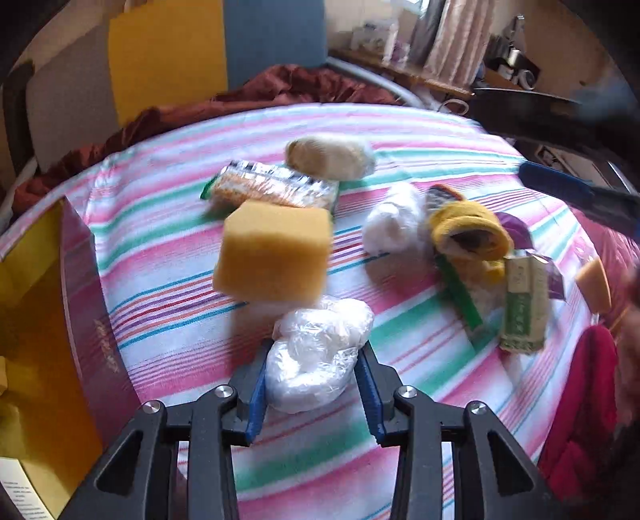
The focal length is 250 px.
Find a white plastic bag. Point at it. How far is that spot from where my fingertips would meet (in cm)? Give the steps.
Where the fingertips would meet: at (314, 342), depth ≈ 13.1 cm
White plastic bag: at (312, 360), depth ≈ 10.0 cm
Ahead = object depth − fingertip depth = 10.0 − 13.1 = -3.1 cm
Right of the fingertips ≈ -0.1 cm
Down from the fingertips ≈ 0.0 cm
Total distance = √(ahead² + right² + down²) = √((-3.1)² + (-0.1)² + 0.0²) = 3.1 cm
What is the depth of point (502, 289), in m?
0.147
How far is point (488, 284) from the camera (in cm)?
15.0
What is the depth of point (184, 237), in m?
0.163
